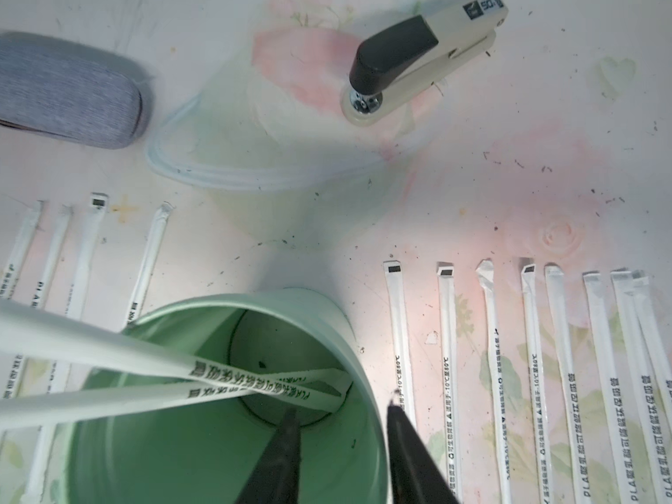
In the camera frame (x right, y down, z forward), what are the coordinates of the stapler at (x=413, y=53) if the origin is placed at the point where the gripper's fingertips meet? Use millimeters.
[56, -185, 122]
